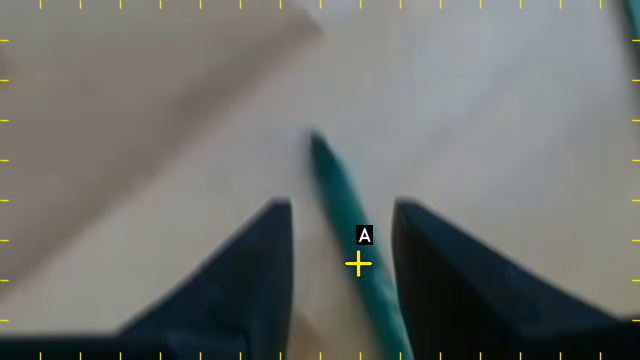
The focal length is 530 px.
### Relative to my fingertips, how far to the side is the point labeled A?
Right: 0.2in.

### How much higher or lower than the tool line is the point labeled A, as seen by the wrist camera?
Down: 0.7in.

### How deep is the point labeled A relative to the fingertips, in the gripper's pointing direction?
0.4in.

